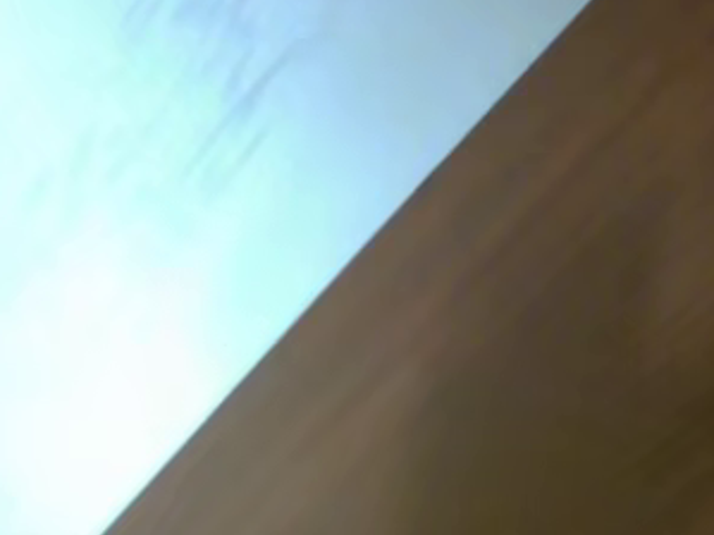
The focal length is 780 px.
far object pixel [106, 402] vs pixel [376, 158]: pixel [106, 402]
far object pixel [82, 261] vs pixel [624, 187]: pixel [82, 261]
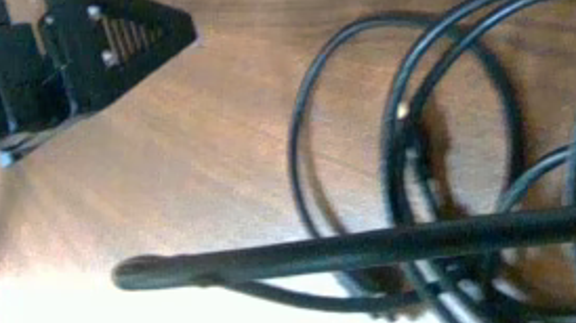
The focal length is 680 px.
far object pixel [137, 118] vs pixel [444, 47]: pixel [137, 118]
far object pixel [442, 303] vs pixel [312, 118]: pixel [312, 118]
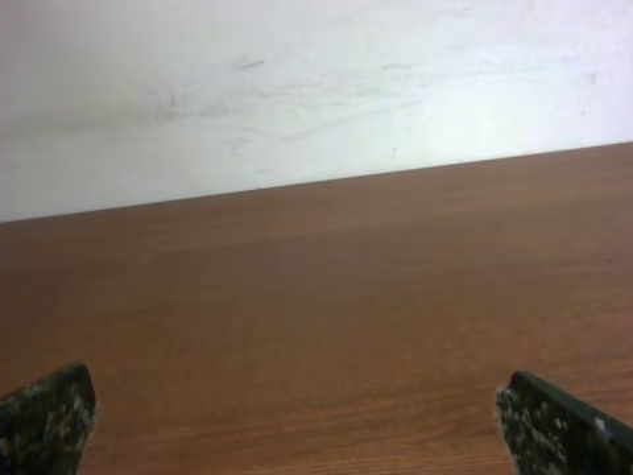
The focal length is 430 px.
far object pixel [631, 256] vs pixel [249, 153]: pixel [249, 153]
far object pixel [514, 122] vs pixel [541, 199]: pixel [514, 122]
